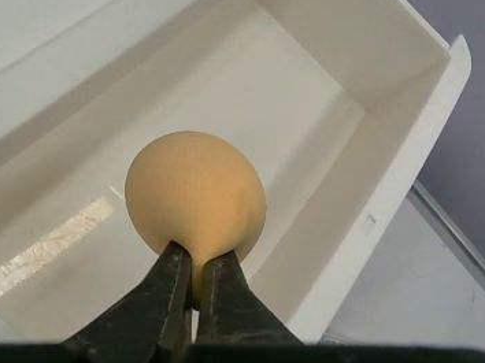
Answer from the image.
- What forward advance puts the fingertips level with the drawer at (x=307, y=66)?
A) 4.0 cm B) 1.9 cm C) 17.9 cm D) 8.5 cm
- C
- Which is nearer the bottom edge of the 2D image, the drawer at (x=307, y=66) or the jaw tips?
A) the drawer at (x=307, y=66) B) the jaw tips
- B
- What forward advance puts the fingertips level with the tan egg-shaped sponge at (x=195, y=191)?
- 0.8 cm.
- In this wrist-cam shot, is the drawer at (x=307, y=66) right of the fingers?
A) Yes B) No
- A
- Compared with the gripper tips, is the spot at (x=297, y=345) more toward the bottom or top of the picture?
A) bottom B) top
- A
